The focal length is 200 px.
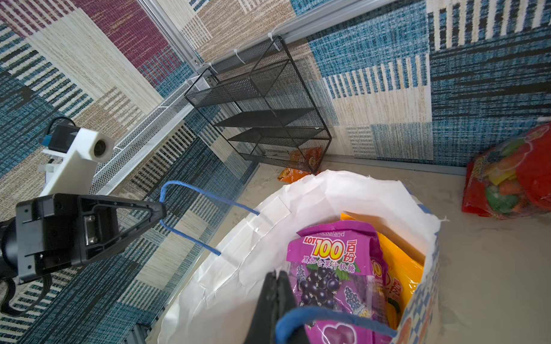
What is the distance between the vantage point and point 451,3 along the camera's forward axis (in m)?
0.291

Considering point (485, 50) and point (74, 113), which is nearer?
point (485, 50)

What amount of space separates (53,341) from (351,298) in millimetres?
794

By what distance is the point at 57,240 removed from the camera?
0.189 metres

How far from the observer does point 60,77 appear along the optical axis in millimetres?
493

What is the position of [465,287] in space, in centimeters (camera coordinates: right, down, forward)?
(31.1, 17.8, 33.4)

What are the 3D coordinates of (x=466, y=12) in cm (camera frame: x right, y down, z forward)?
(27.7, -21.6, 29.1)

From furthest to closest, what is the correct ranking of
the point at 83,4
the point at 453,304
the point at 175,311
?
the point at 83,4
the point at 453,304
the point at 175,311

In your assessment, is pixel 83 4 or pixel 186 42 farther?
pixel 186 42

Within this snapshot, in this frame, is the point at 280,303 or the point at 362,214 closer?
the point at 280,303

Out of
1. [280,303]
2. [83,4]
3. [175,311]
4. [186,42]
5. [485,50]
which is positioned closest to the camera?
[280,303]

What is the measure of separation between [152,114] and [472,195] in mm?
798

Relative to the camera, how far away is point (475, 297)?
12.69 inches

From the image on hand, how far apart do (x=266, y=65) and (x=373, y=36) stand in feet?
0.759

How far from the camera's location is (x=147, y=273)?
68.3 centimetres

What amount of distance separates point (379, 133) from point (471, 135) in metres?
0.177

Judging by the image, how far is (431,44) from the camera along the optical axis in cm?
33.9

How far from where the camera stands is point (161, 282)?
72.0cm

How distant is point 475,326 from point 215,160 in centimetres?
77.9

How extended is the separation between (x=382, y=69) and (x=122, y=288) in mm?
907

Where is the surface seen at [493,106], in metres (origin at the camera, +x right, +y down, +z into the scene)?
(0.386, -0.109, 0.357)

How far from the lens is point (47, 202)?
0.185m

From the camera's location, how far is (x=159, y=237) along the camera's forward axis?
2.284 ft
